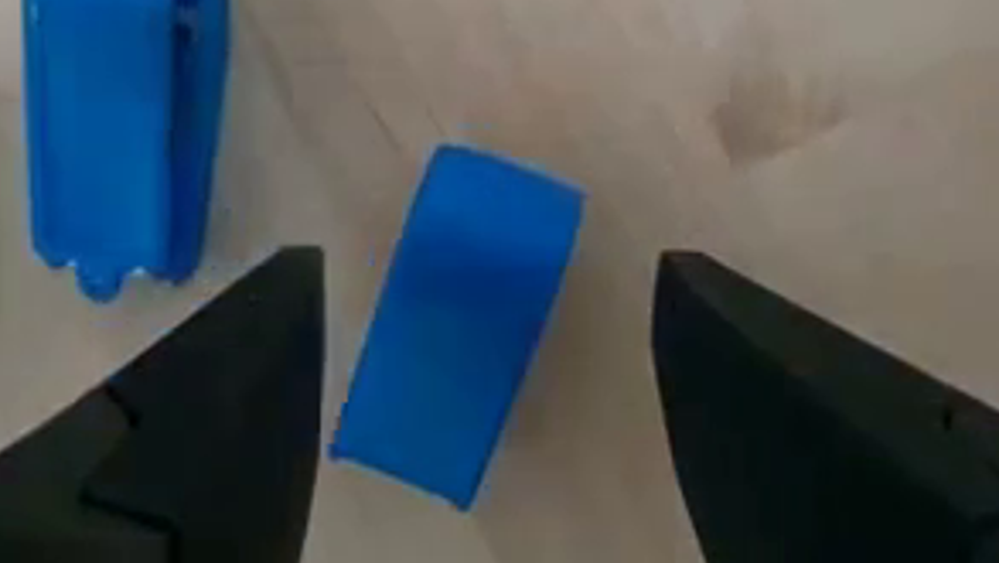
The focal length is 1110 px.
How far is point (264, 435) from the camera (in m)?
0.08
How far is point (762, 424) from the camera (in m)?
0.08
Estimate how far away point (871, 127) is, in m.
0.13
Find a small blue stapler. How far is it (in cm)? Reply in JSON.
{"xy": [458, 319], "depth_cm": 11.7}
